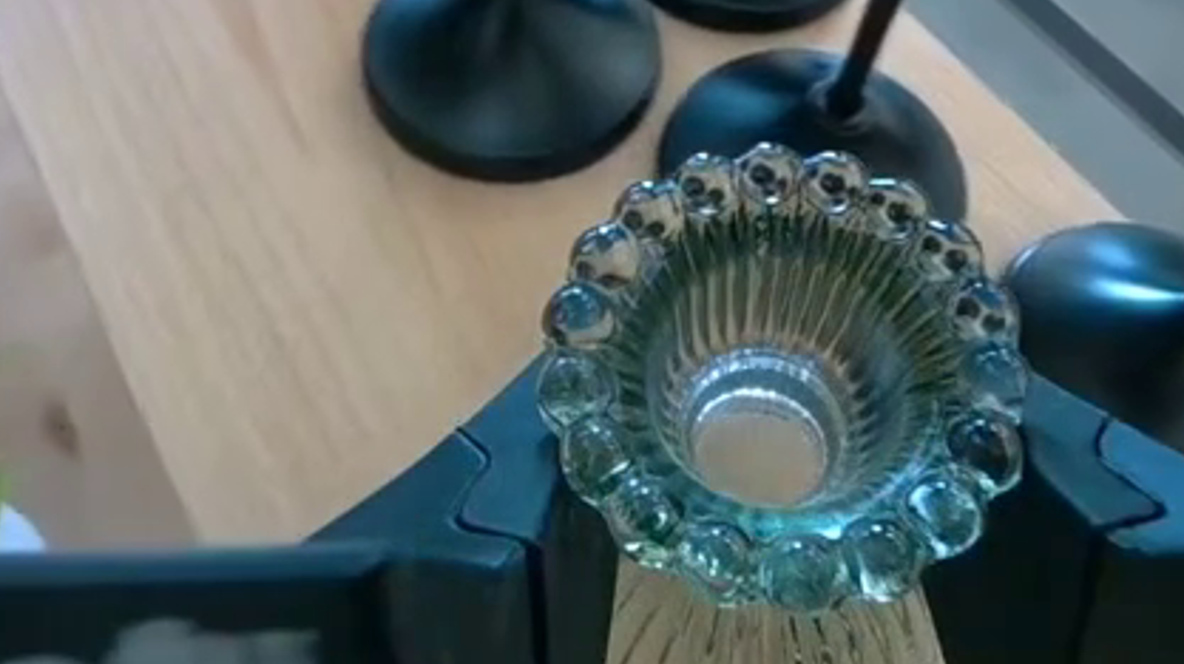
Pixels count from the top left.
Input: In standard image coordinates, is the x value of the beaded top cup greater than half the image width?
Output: yes
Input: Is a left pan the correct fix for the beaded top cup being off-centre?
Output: no
